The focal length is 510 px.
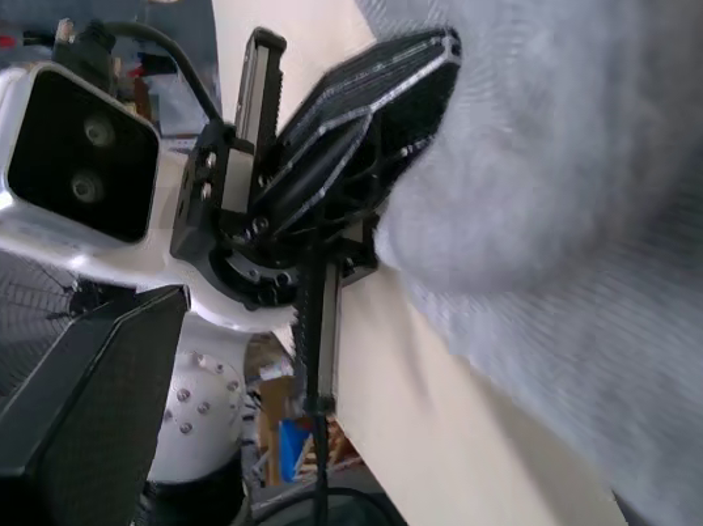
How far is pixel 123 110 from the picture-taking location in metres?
0.134

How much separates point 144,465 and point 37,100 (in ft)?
0.292

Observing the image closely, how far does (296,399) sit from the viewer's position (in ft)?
0.413

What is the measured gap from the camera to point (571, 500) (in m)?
0.136

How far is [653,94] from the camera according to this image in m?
0.062

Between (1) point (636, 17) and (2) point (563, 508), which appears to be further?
(2) point (563, 508)

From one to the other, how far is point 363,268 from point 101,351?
92 millimetres

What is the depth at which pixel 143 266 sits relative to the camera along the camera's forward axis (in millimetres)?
152

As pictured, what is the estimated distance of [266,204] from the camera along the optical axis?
0.130m

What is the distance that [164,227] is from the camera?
0.157 meters

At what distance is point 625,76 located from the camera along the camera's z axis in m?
0.063

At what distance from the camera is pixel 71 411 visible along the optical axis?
59 mm

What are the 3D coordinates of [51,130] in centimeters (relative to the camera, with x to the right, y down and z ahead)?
(-7.1, -3.1, 11.9)

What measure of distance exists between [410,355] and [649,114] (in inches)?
6.28

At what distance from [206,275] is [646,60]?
0.124m

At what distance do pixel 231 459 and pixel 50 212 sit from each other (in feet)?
0.617

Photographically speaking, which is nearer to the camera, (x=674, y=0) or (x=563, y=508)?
(x=674, y=0)

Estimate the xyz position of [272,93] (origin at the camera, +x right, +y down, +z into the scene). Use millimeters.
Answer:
(-23, -51, 151)

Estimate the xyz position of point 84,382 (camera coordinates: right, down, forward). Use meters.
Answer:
(-0.033, 0.015, 0.063)

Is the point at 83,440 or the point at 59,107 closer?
the point at 83,440
